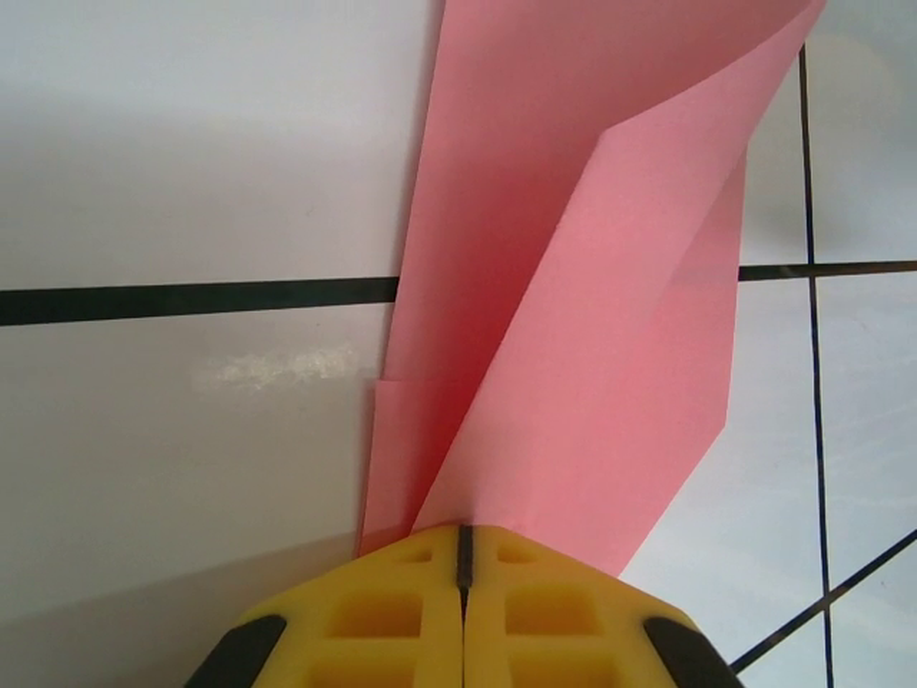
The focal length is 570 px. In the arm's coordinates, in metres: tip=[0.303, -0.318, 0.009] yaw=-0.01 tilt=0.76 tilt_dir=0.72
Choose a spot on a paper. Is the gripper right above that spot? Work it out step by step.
Paper: at (573, 288)
Going straight down, the gripper lands at: (453, 548)
Error right in the picture ≈ 0.018 m
Error up in the picture ≈ 0.044 m
Picture right, in the arm's axes = (cos(yaw), sin(yaw)) = (cos(-0.01), sin(-0.01)) = (1.000, -0.010)
Picture up, in the arm's axes = (-sin(yaw), cos(yaw)) = (0.010, 1.000)
Move = error right × picture right + error up × picture up = 0.018 × (1.000, -0.010) + 0.044 × (0.010, 1.000) = (0.018, 0.044) m
New position = tip + move = (0.303, -0.318) + (0.018, 0.044) = (0.321, -0.274) m
Distance to move = √(0.018² + 0.044²) = 0.048 m
Lined up (within 0.02 m)? 0.048 ≥ 0.02, so no
